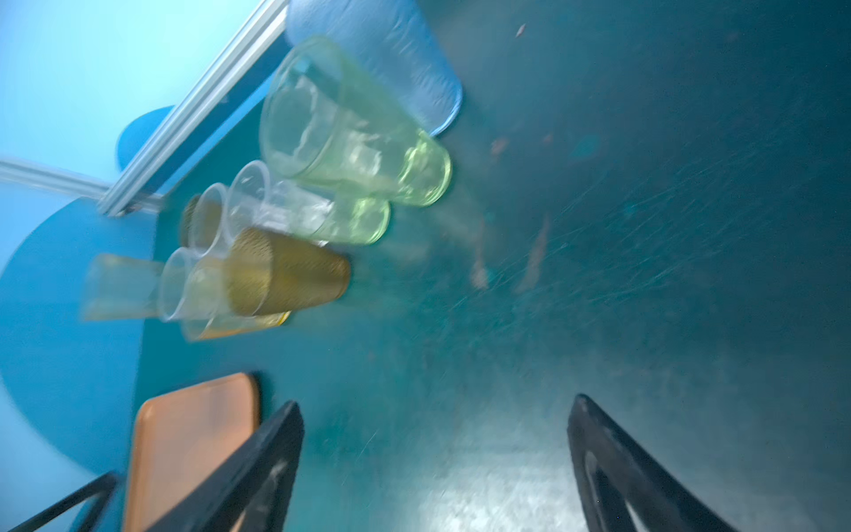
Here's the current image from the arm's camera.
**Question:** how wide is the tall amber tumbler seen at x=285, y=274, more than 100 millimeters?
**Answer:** no

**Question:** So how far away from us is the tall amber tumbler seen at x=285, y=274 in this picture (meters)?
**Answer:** 0.255 meters

